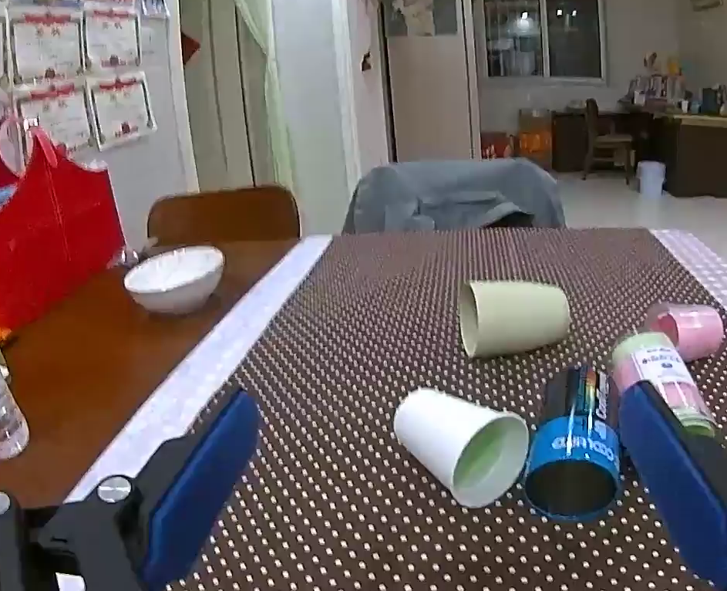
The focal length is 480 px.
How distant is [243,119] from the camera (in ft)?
7.779

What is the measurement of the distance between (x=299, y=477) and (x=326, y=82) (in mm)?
2341

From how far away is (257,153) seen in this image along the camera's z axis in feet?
8.029

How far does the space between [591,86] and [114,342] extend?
521.3cm

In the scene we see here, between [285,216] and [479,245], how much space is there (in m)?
0.498

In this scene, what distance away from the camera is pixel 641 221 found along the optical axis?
2.871 meters

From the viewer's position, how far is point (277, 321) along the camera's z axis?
2.029ft

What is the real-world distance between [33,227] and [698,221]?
3.586 m

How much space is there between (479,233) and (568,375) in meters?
0.525

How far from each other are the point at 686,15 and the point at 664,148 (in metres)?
1.780

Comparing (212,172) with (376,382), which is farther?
(212,172)

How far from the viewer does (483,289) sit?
1.515 feet

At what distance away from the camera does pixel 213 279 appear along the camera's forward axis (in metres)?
0.695

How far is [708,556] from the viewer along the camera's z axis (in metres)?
0.061

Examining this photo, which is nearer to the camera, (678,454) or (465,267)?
(678,454)

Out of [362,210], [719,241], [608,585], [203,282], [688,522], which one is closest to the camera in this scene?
[688,522]

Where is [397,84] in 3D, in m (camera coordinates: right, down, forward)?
(0.251, -1.773, 3.739)

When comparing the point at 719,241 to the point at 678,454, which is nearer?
the point at 678,454

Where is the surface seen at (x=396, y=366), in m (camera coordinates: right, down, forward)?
(0.033, 0.074, 0.491)

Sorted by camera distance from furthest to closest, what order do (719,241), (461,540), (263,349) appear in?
(719,241) > (263,349) > (461,540)

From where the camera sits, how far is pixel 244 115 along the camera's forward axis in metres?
2.361

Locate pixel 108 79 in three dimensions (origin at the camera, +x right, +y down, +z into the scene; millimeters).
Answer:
(-773, -599, 1148)

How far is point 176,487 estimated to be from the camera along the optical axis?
8.3cm
